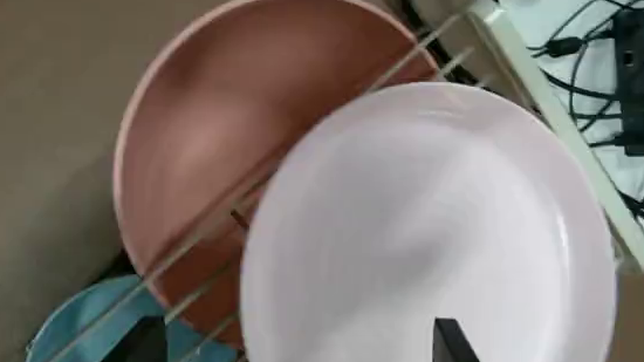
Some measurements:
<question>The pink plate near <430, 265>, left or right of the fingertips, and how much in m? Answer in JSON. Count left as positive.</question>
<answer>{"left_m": -0.057}</answer>
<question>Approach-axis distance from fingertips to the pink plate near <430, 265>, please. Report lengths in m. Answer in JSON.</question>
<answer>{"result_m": 0.064}</answer>
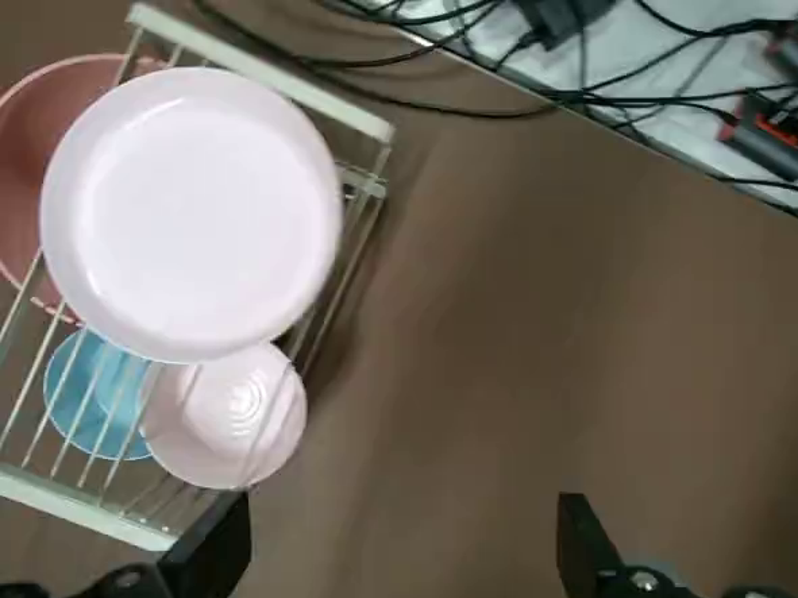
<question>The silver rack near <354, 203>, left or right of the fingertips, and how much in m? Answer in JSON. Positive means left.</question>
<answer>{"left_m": 0.077}</answer>
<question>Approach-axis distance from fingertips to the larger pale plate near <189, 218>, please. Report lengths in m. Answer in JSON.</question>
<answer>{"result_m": 0.193}</answer>
